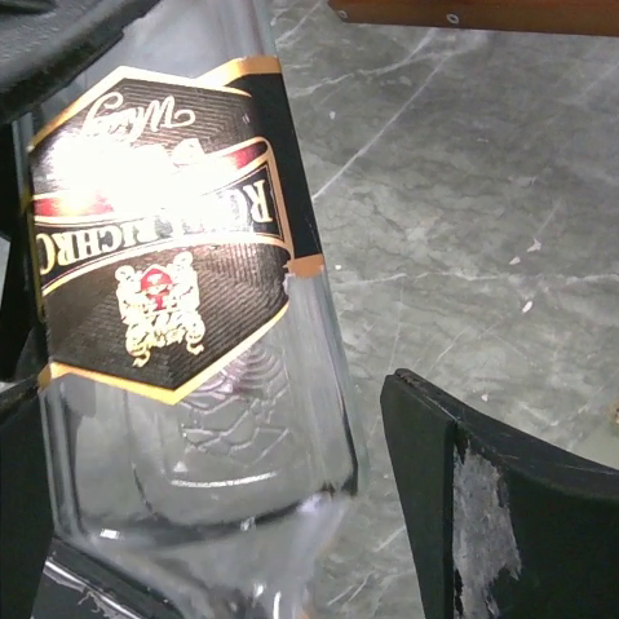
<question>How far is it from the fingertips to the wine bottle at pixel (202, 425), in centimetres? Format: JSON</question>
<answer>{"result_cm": 3.9}</answer>
